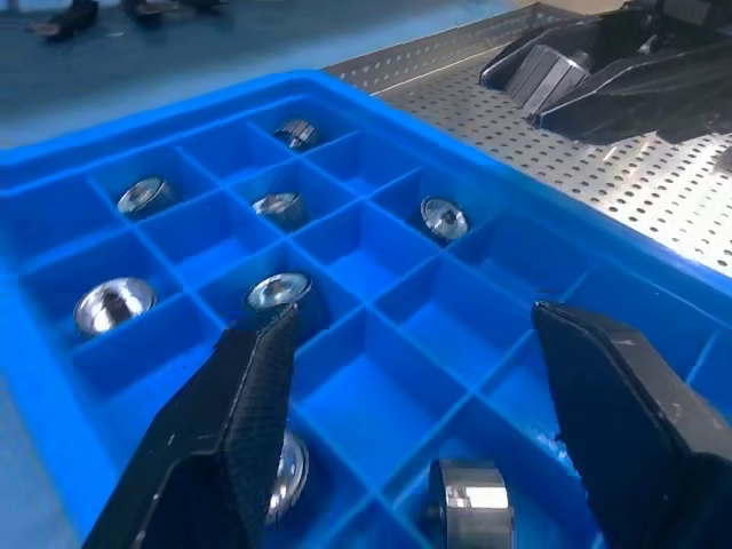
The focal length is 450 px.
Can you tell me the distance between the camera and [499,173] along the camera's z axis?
24.5cm

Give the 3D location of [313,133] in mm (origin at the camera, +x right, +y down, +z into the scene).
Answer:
(-36, -100, 308)

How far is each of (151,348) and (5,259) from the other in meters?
0.071

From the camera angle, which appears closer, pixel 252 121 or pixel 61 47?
pixel 252 121

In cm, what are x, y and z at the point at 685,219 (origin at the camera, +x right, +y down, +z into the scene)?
(24.1, -4.5, 33.2)

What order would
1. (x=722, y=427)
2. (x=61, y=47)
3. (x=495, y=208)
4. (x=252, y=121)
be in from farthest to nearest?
1. (x=61, y=47)
2. (x=252, y=121)
3. (x=495, y=208)
4. (x=722, y=427)

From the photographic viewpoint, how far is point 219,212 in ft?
0.845

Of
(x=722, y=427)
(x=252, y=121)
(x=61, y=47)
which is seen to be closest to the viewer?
(x=722, y=427)

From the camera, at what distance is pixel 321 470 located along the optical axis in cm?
16.2

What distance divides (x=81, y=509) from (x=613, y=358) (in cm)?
13.3

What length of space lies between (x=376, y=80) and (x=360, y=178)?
19.9cm

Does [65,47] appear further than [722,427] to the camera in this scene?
Yes

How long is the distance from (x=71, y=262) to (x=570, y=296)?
24.3cm

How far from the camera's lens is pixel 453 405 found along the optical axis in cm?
18.2

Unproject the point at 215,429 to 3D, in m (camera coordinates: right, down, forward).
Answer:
(-0.021, 0.021, 0.062)

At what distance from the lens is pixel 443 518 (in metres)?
0.146

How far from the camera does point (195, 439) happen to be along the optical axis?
61 mm

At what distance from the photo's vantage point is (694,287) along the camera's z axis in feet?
0.647

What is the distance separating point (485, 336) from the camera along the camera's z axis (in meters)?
0.223

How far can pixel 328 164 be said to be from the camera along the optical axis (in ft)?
0.963

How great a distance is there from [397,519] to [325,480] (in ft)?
0.108

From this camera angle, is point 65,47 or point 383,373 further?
point 65,47

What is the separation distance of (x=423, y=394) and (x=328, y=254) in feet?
0.322
